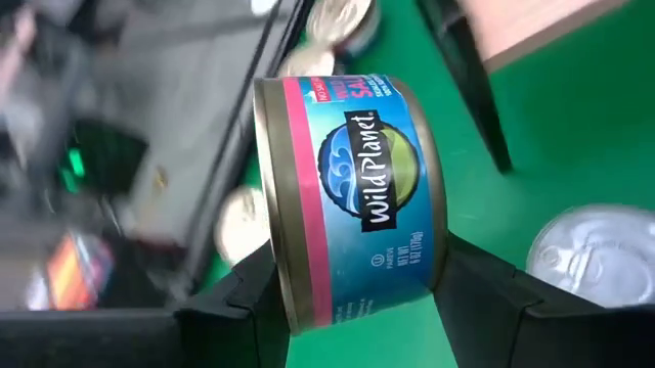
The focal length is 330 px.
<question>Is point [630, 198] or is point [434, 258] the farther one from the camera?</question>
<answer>Point [630, 198].</answer>
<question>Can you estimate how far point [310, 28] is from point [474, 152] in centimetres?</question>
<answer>Around 25.8 centimeters.</answer>
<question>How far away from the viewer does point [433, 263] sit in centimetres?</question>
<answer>Around 8.4 centimeters.</answer>
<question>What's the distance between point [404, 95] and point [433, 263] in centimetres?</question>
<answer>Around 4.6 centimeters.</answer>
